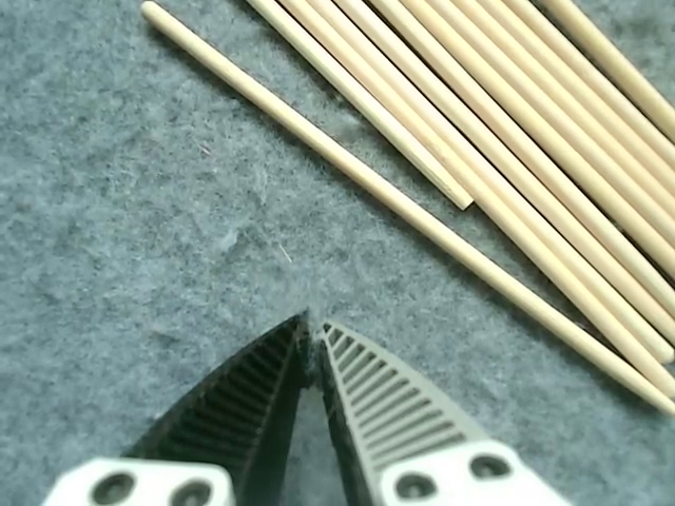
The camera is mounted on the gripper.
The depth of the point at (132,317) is five inches.
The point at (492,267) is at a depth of five inches.
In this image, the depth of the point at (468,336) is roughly five inches.
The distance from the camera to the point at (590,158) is five inches.
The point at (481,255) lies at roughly five inches from the camera.
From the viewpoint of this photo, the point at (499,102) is six inches away.
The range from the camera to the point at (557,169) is five inches.
